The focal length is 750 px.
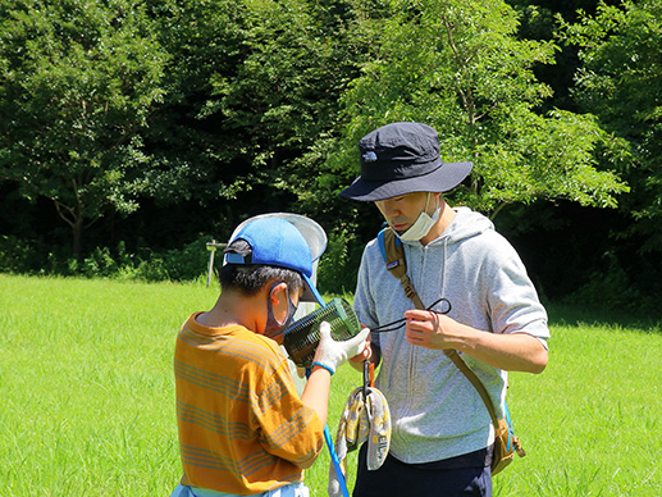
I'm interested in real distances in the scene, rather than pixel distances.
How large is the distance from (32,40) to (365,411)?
794 inches

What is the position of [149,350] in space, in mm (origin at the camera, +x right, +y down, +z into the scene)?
(-2067, 1157, 8608)

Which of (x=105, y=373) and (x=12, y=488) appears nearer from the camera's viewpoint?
(x=12, y=488)

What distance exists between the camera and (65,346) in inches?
347

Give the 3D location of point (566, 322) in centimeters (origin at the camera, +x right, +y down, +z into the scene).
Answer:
(399, 125, 1271)

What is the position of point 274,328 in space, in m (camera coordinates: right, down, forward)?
(-0.15, 0.21, 2.03)

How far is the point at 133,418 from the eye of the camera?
586cm

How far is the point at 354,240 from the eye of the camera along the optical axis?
19132 mm

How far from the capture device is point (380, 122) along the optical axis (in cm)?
1297

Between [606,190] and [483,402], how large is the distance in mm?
11270

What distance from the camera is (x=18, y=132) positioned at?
20.5m

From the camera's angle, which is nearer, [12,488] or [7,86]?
[12,488]

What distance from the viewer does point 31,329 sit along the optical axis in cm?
977

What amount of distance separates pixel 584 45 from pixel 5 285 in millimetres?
12664

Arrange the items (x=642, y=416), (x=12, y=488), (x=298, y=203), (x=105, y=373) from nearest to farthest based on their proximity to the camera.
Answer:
(x=12, y=488), (x=642, y=416), (x=105, y=373), (x=298, y=203)

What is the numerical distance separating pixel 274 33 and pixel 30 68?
640 centimetres

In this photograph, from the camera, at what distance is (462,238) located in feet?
6.88

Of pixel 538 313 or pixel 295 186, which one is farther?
pixel 295 186

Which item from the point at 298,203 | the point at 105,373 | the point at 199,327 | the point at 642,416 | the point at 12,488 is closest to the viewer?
the point at 199,327

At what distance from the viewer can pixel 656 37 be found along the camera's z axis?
13101 millimetres

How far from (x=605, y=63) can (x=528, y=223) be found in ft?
12.8

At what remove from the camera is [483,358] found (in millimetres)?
1941

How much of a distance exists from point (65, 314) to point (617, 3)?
13209 mm
